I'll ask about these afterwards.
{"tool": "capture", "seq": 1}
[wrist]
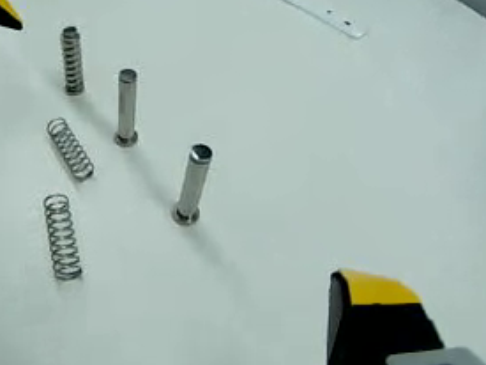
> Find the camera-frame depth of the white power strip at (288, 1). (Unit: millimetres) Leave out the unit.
502
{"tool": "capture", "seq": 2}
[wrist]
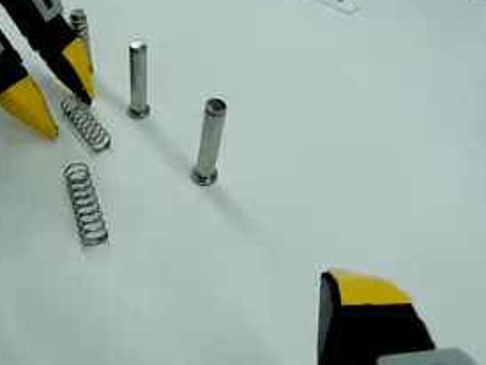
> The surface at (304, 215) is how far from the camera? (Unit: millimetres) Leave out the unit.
241
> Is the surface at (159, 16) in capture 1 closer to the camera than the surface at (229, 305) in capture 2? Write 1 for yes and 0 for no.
0
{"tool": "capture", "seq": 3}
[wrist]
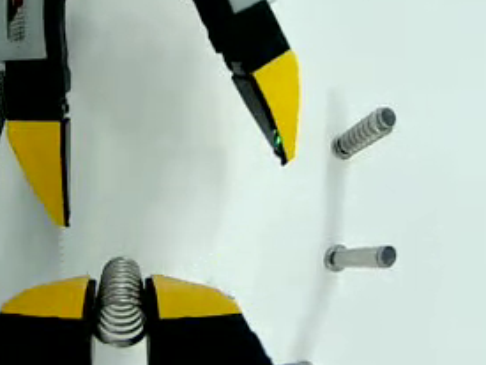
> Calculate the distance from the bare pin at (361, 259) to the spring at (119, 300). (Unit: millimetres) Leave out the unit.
144
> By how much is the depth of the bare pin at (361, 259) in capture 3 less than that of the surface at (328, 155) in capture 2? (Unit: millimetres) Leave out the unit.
79
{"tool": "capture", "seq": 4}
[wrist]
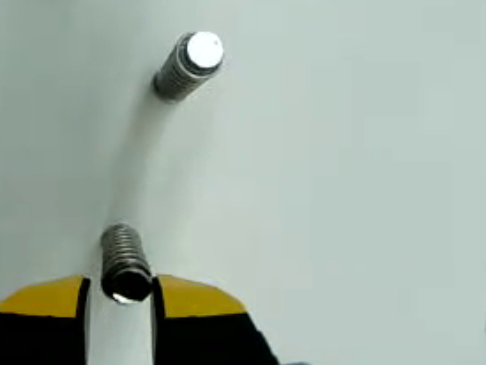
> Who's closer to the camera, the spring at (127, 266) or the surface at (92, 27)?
spring at (127, 266)
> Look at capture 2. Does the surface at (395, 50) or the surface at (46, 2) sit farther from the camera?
surface at (395, 50)
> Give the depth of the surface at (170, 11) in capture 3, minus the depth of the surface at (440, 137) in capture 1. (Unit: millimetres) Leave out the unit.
-118
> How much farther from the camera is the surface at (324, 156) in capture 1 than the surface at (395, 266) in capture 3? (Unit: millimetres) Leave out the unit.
52
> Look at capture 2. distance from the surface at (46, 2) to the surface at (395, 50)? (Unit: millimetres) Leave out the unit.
392
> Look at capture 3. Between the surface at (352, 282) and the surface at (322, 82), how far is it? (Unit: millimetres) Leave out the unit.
141
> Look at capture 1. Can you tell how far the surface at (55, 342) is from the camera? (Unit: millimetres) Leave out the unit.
166
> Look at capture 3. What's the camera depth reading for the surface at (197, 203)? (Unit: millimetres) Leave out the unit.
227
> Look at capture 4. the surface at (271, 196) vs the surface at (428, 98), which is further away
surface at (428, 98)
